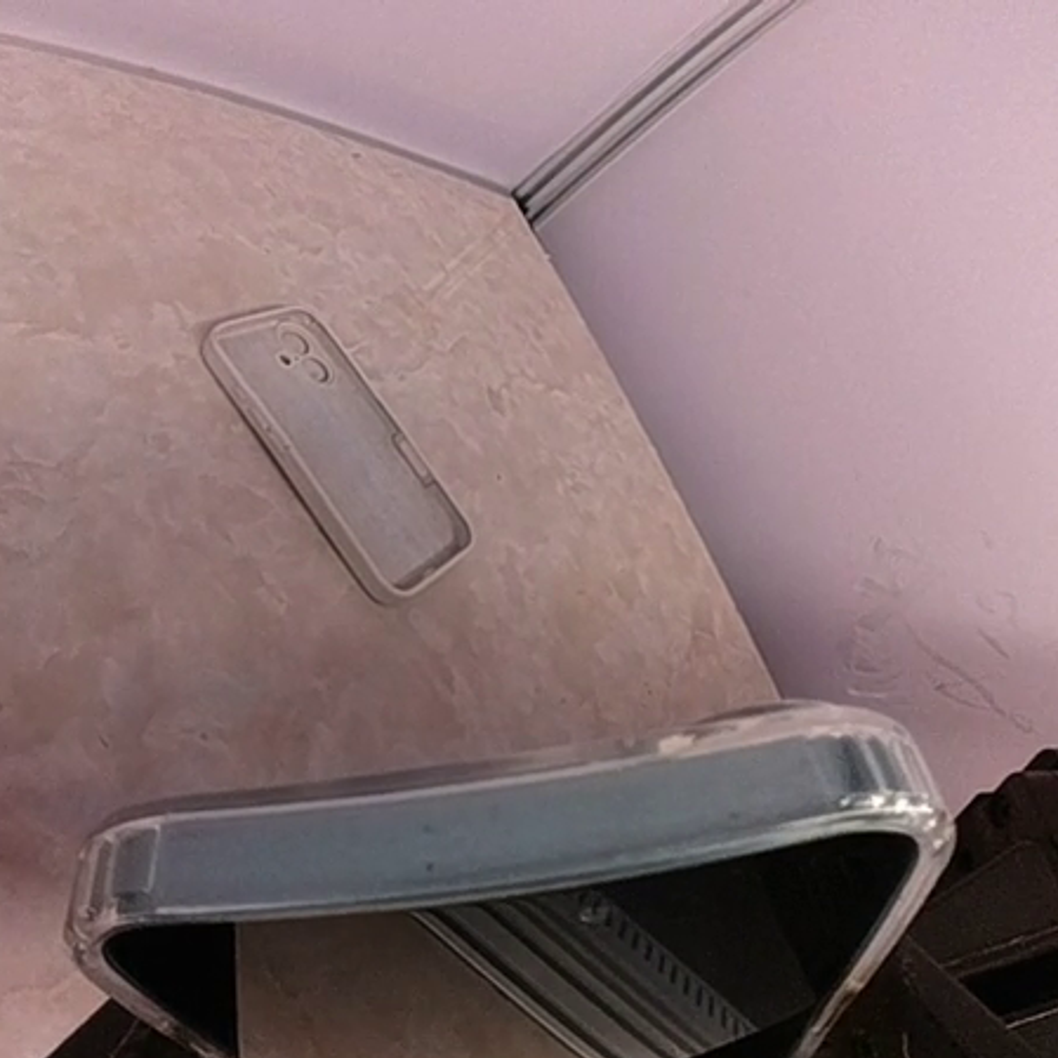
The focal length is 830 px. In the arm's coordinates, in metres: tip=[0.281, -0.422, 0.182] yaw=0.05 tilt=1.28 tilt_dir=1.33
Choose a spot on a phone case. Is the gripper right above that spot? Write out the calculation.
Phone case: pixel (356, 470)
Spot straight below the gripper: (105, 1039)
Gap right in the image ≈ 0.053 m
Gap up in the image ≈ 0.260 m
Image right, in the arm's axes = (cos(yaw), sin(yaw)) = (cos(0.05), sin(0.05)) = (0.999, 0.050)
Image up, in the arm's axes = (-sin(yaw), cos(yaw)) = (-0.050, 0.999)
Move = gap right · image right + gap up · image up = 0.053 · (0.999, 0.050) + 0.260 · (-0.050, 0.999) = (0.040, 0.262) m
New position = tip + move = (0.281, -0.422) + (0.040, 0.262) = (0.321, -0.160) m
Distance to move = √(0.040² + 0.262²) = 0.265 m
Lined up (within 0.02 m)? 0.265 ≥ 0.02, so no
